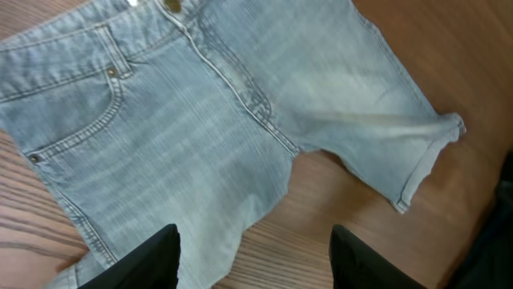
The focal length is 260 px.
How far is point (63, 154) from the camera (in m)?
0.261
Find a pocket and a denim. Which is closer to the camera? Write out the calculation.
Pocket: pixel (54, 117), depth ≈ 25.3 cm
Denim: pixel (166, 104), depth ≈ 29.0 cm
Depths: 25.3 < 29.0
Answer: pocket
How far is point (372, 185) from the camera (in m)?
0.427
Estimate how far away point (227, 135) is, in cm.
32.2
